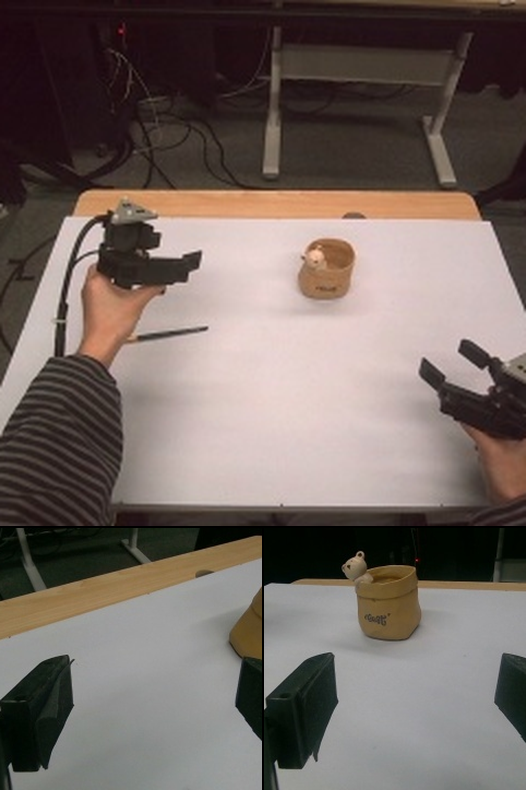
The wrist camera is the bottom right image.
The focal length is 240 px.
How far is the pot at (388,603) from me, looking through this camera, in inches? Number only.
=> 10.8
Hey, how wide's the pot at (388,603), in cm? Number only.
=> 7.4
